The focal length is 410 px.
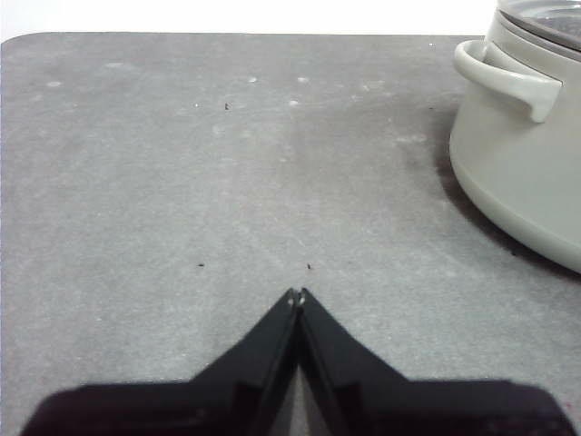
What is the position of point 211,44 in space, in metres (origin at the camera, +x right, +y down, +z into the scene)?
(-0.132, -0.267, 0.633)

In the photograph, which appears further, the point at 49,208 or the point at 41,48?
the point at 41,48

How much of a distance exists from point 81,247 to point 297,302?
0.223 m

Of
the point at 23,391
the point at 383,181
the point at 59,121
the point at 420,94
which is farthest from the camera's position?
the point at 420,94

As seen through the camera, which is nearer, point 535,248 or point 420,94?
point 535,248

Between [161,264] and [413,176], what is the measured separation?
226mm

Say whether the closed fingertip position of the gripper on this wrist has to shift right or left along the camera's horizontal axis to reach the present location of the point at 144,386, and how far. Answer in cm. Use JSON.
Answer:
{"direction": "left", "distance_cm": 2.1}

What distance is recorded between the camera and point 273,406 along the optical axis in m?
0.087

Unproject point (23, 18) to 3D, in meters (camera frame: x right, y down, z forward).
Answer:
(-0.430, -0.314, 0.645)

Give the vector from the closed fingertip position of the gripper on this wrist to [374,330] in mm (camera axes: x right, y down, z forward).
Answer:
(45, 39, 109)

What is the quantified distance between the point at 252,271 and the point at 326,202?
0.309 feet

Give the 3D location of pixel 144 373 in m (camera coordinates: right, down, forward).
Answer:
(-0.080, 0.081, 0.217)

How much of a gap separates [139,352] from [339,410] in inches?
7.34

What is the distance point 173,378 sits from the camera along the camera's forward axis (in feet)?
0.707

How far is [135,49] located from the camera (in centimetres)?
60.4

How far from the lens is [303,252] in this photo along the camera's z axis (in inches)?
11.40

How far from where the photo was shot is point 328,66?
1.884 feet

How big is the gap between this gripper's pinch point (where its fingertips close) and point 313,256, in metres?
0.155

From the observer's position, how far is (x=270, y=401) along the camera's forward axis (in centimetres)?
8.2

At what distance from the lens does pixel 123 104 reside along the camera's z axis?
46.2cm

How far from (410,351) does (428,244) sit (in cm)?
9.4

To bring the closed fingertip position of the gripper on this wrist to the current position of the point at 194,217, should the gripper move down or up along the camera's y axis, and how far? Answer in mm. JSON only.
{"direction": "up", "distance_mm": 28}

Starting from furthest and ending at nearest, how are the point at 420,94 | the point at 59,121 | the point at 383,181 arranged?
the point at 420,94 → the point at 59,121 → the point at 383,181

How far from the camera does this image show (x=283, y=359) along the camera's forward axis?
98 mm

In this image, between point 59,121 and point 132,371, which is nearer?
point 132,371

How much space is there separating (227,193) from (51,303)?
0.481 feet

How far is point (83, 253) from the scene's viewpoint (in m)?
0.281
